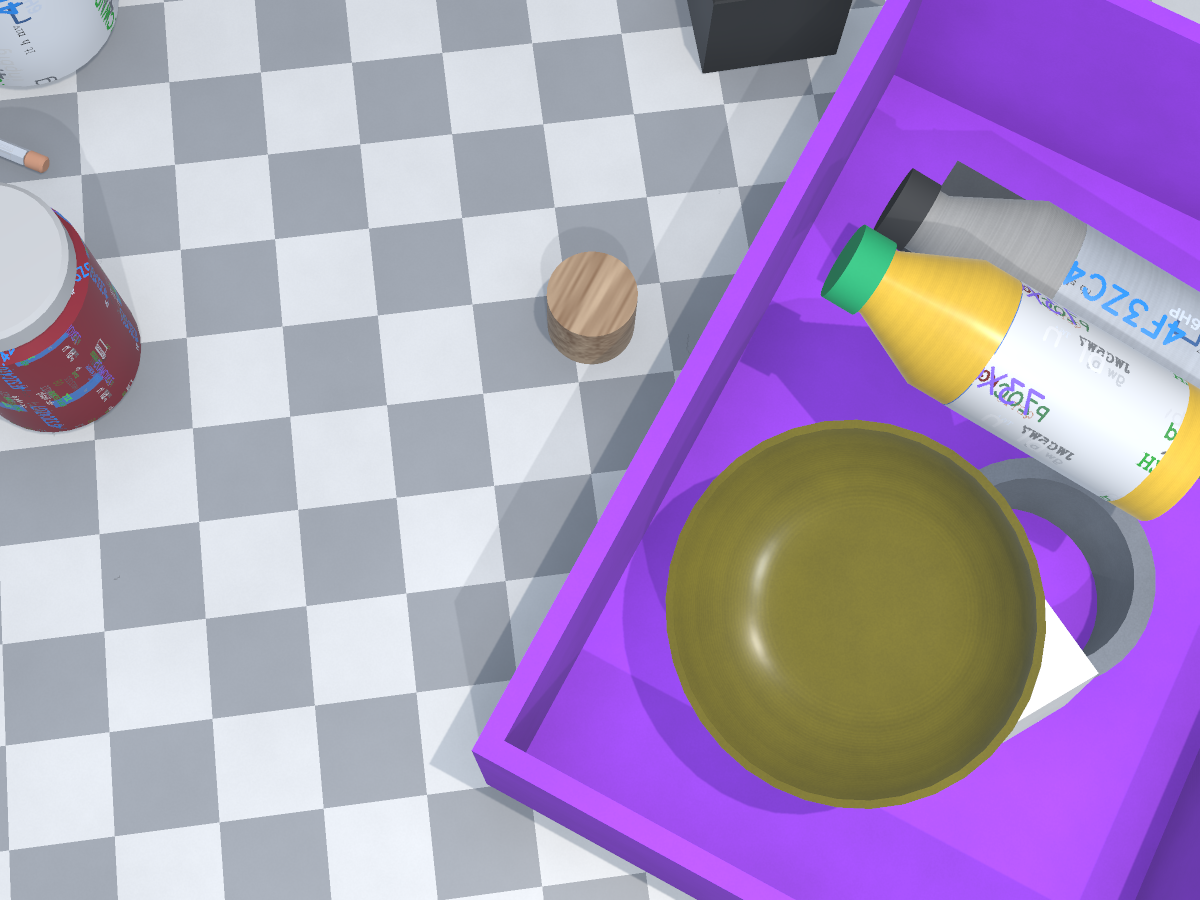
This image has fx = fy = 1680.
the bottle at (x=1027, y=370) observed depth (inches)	23.1
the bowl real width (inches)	5.4
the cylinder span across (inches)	1.5
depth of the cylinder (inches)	27.9
